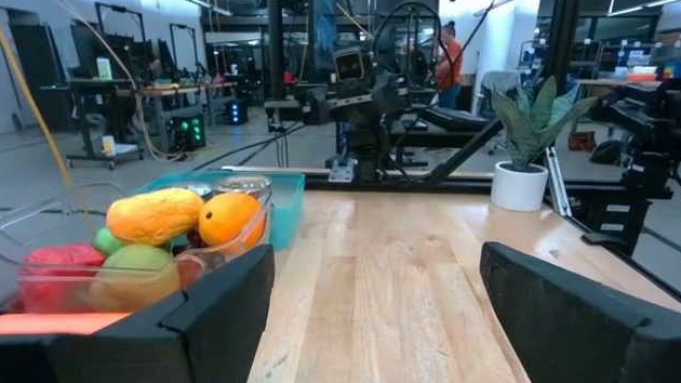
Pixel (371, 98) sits 55.9 centimetres from the camera.
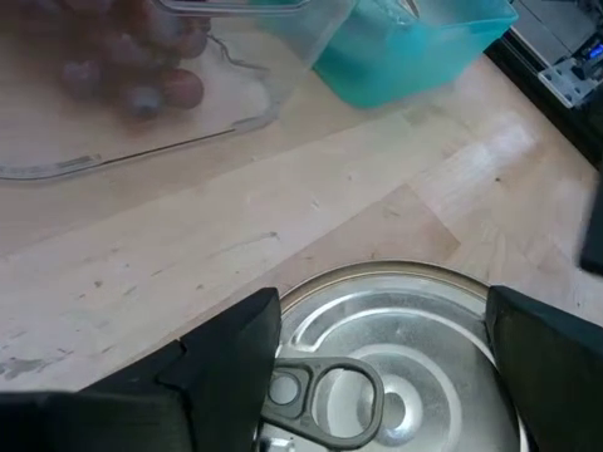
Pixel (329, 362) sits 9.9 centimetres from the camera.
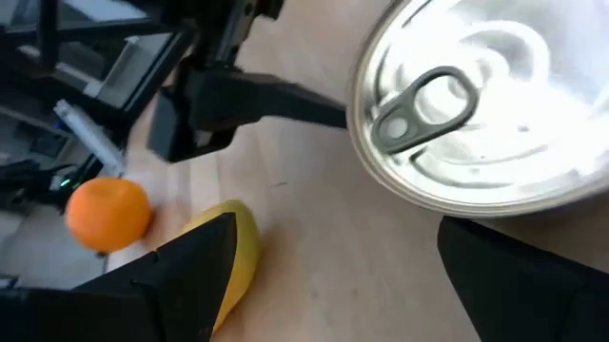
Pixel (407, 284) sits 12.7 centimetres from the camera.
